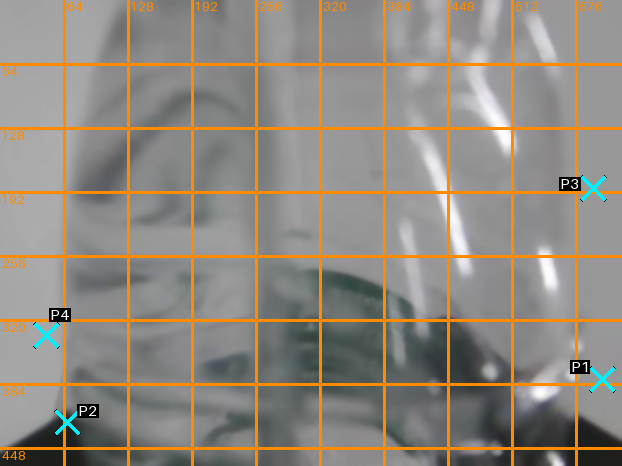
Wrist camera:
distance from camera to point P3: 32.7 centimeters
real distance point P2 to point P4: 44.7 centimeters
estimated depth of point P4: 47.7 centimeters
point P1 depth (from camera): 32.6 centimeters
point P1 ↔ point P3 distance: 11.3 centimeters
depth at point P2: 7.8 centimeters
